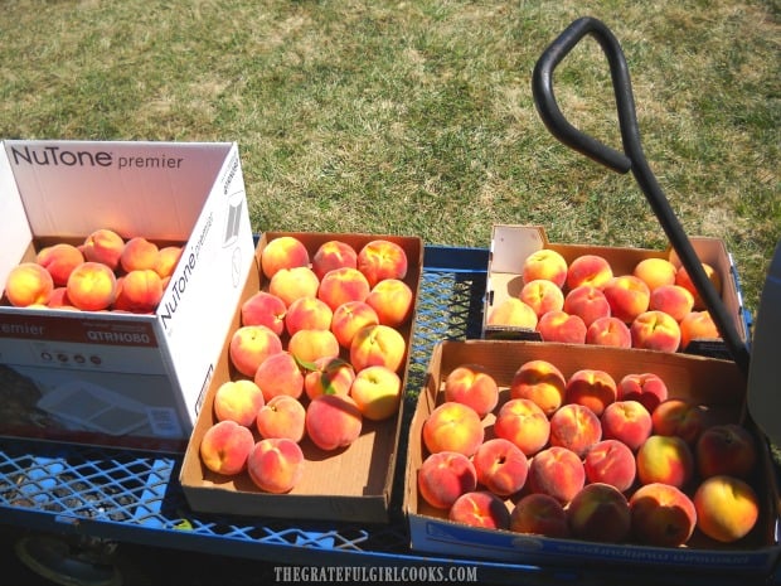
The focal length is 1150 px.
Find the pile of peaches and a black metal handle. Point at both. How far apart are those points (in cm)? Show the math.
Pile of peaches: pixel (586, 458), depth ~ 136.5 cm
Black metal handle: pixel (627, 158), depth ~ 120.9 cm
Offset across the image ~ 33.7 cm
Depth offset = 136.5 - 120.9 = 15.6 cm
Distance = sqrt(offset across the image**2 + depth offset**2) = sqrt(33.7**2 + 15.6**2) = 37.1 cm
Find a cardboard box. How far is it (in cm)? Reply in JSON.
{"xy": [583, 552], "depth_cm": 123.5}
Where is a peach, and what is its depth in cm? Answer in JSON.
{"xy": [661, 516], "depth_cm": 127.4}
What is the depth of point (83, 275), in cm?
156.5
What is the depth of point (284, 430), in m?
1.411
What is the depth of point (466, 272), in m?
1.720
